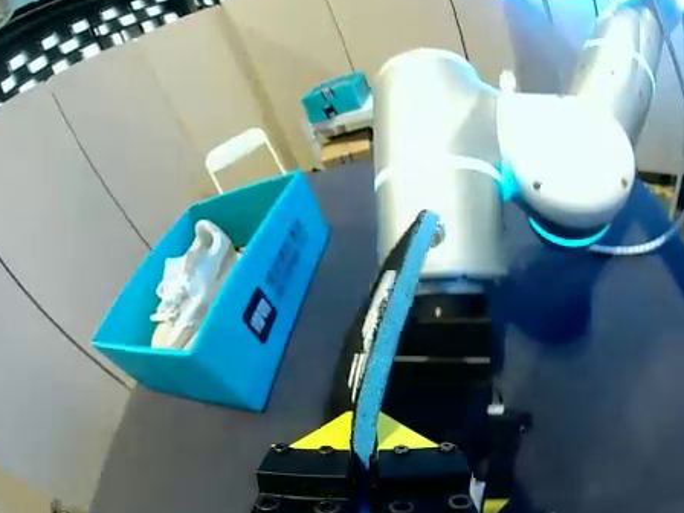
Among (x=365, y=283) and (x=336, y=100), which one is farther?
(x=336, y=100)

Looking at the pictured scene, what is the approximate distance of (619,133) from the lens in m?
0.15

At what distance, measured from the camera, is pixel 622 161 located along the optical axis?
0.486 feet

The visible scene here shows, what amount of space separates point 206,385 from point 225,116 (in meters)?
2.21

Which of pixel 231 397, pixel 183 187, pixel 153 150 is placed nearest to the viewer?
pixel 231 397

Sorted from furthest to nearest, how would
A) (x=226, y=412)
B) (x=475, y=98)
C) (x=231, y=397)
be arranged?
(x=226, y=412) → (x=231, y=397) → (x=475, y=98)

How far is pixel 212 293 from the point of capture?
0.55 metres

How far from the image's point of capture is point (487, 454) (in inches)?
9.50

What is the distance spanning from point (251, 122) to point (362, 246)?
2.09 metres

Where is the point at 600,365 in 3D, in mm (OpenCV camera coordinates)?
(279, 111, 251)

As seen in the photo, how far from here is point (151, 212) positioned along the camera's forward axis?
1.81 meters

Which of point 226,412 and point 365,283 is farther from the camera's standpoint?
point 365,283

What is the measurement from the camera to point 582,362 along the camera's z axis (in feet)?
0.87

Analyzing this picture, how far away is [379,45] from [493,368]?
6.458 ft

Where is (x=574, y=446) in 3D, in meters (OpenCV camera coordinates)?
(0.219, 0.175, 0.206)

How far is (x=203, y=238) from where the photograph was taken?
59.7 centimetres

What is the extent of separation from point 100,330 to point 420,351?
20.36 inches

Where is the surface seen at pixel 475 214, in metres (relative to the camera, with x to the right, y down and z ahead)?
(0.084, -0.028, 0.191)

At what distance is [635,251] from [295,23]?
7.302 feet

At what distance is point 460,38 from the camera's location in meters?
1.44

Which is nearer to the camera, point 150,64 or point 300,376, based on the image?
point 300,376

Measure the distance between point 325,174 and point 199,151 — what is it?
159.1cm

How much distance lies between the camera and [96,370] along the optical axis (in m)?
1.31
